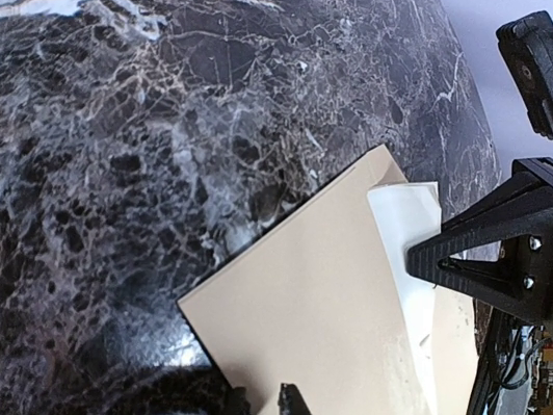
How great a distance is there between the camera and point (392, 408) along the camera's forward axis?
147mm

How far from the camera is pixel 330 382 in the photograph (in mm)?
120

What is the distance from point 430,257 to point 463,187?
0.139 m

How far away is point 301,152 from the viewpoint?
12.7 cm

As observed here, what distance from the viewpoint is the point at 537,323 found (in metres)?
0.142

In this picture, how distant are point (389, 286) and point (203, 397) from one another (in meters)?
0.100

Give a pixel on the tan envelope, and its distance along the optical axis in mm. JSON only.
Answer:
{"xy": [328, 304], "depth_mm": 125}

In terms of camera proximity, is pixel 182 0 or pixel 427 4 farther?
pixel 427 4

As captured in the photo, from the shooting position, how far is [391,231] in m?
0.159

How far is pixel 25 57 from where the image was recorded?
0.064 m

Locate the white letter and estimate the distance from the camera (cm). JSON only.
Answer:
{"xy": [406, 241], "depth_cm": 16.3}

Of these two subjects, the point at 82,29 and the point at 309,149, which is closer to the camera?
the point at 82,29

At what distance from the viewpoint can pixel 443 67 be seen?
288 millimetres

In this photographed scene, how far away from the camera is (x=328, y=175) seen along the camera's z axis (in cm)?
13.7

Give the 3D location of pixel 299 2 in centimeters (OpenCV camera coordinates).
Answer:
(1.1, -9.2, 14.2)

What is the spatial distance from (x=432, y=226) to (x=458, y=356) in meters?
0.115

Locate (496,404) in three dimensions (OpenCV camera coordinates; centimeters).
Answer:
(27.0, 23.5, 33.1)

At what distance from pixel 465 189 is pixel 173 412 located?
27.4cm

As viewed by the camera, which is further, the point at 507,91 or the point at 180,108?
the point at 507,91
